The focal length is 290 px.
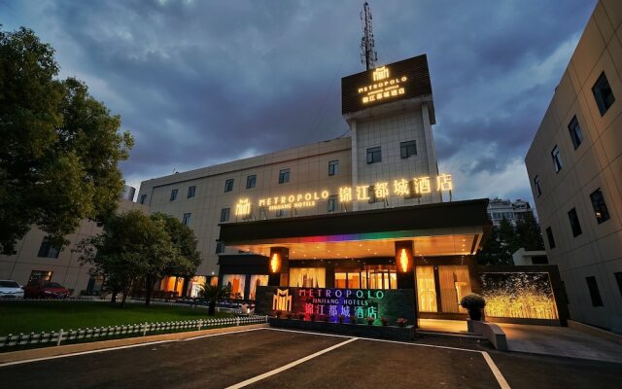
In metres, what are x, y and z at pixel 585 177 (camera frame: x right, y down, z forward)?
(17.10, -1.06, 17.92)

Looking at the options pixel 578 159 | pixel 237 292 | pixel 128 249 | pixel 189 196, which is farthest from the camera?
pixel 189 196

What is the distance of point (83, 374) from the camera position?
23.9ft

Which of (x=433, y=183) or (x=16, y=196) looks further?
(x=433, y=183)

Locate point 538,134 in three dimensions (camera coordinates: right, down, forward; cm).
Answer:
(1960, -514, 2473)

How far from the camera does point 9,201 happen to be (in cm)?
1159

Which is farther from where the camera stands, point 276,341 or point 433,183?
point 433,183

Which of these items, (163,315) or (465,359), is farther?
(163,315)

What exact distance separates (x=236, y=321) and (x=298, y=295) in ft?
14.0

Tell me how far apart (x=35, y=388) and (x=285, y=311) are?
13.9 m

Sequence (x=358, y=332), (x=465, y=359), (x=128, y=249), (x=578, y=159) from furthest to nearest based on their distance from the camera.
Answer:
1. (x=128, y=249)
2. (x=578, y=159)
3. (x=358, y=332)
4. (x=465, y=359)

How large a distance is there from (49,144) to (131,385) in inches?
433

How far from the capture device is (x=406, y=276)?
55.3 feet

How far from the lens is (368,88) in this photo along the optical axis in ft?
98.6

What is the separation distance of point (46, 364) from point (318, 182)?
27.1 metres

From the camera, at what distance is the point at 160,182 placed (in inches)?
1876

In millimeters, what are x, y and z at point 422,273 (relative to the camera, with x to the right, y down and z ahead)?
(9495, 6759, 24547)

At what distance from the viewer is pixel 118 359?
29.2 feet

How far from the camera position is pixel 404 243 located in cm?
1753

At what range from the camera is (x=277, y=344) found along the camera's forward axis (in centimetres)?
1245

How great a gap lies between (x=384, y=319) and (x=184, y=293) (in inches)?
1288

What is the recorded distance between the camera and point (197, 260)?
106 feet

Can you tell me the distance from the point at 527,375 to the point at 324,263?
19535 mm
